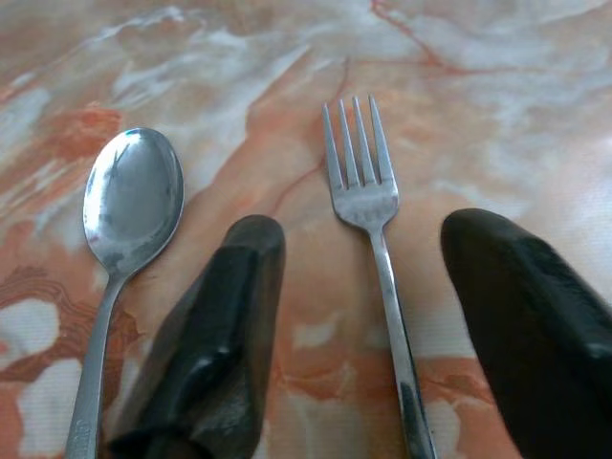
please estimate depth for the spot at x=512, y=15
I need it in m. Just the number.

0.190

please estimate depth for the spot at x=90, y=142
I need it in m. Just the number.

0.187

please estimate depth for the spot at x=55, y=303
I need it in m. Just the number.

0.136

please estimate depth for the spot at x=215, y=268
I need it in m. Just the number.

0.070

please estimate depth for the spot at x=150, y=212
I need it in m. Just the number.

0.140

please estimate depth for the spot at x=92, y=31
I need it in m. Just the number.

0.255

